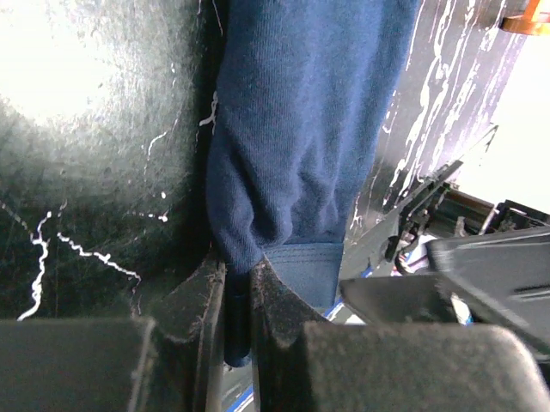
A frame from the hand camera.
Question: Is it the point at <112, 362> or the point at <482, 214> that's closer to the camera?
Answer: the point at <112, 362>

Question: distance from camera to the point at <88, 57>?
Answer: 7.7 centimeters

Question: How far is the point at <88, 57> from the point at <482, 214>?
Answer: 44.1 centimeters

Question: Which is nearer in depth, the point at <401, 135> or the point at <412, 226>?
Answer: the point at <401, 135>

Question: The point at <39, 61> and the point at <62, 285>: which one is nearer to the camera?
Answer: the point at <39, 61>

